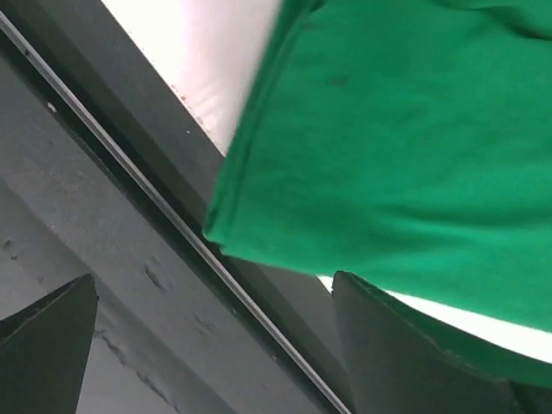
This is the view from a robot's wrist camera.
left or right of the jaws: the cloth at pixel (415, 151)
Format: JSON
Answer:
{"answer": "right"}
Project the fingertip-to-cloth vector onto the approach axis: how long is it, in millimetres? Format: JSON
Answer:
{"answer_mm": 40}
